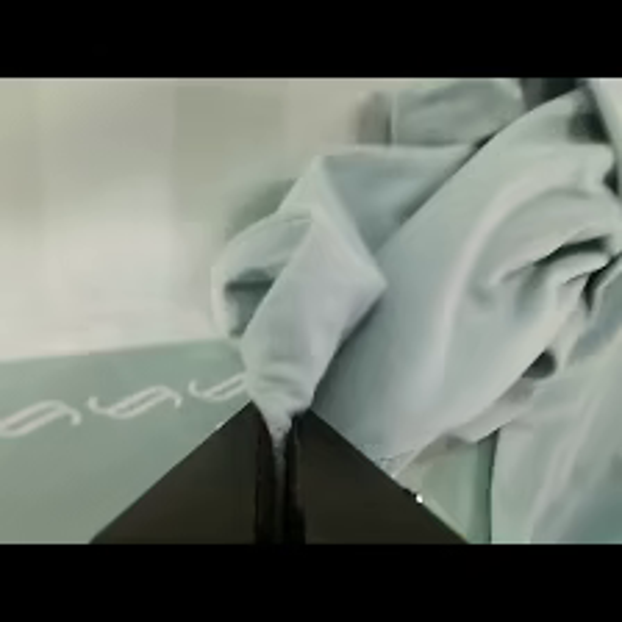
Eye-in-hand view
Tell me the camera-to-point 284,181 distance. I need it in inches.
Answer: Close to 9.0 inches.
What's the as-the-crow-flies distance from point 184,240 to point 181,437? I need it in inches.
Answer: approx 2.8 inches
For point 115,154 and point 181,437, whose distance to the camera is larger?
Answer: Point 181,437.
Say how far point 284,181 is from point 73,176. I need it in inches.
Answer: Looks like 2.8 inches.
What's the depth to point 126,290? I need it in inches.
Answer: It's roughly 8.3 inches from the lens.
